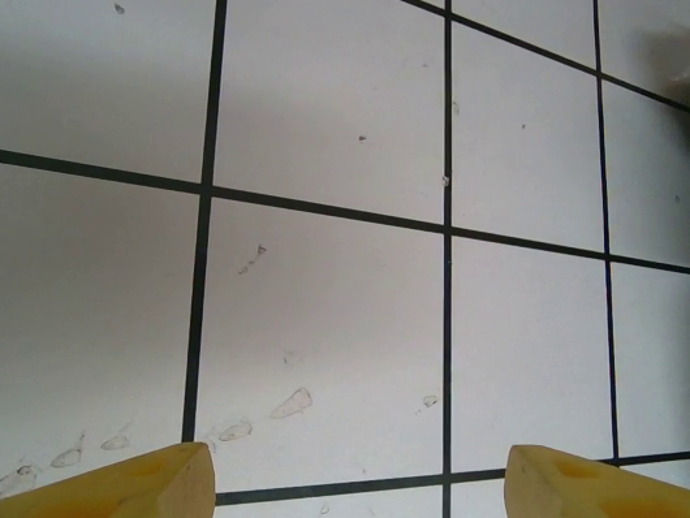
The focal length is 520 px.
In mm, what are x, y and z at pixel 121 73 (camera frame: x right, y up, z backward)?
(-72, 60, -168)

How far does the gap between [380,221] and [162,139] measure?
8.4 cm

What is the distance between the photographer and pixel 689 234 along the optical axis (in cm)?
29.2

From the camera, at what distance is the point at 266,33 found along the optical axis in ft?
0.64

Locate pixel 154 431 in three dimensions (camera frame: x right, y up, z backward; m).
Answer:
(-0.058, -0.053, -0.155)

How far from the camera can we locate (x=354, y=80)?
0.681ft

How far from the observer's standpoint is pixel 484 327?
0.22 metres

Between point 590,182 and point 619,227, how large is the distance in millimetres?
29

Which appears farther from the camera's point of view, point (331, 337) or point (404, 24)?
point (404, 24)

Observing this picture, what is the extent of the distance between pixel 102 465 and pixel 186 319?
0.160 ft

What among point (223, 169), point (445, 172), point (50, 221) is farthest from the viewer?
point (445, 172)

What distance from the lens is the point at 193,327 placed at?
165 mm

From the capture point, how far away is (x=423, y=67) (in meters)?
0.22

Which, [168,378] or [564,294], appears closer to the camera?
[168,378]

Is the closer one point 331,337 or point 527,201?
point 331,337

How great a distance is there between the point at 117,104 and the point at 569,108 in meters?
0.21

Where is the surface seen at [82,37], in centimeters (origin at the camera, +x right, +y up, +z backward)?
(-8.3, 7.0, -16.5)

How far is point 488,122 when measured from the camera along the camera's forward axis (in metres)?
0.24

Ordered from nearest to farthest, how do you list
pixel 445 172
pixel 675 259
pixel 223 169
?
pixel 223 169, pixel 445 172, pixel 675 259

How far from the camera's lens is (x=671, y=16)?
0.32m

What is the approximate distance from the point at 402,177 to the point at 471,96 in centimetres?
5.7

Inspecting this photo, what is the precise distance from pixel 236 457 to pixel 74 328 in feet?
0.21

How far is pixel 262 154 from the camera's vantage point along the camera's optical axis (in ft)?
0.61
